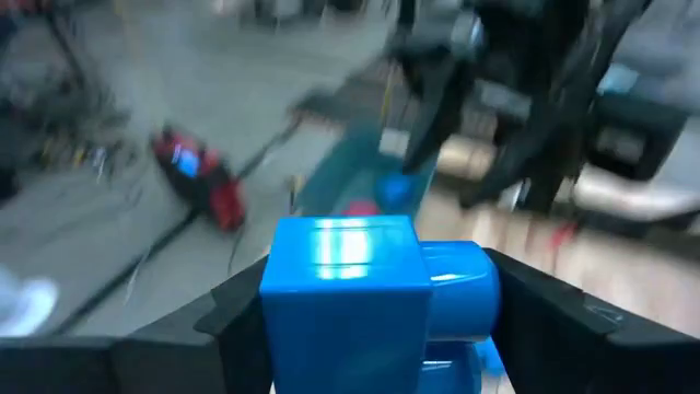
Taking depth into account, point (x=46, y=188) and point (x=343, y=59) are 2.54 m apart.
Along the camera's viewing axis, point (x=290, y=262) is 0.09 m out.
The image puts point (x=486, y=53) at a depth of 0.23 m.
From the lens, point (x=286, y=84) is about 3.05 m away.
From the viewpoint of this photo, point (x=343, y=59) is 3.41 m away.
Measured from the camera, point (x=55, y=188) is 2.10 m away.
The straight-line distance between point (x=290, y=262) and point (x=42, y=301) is 1.98 m.
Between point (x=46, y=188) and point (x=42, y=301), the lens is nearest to point (x=42, y=301).
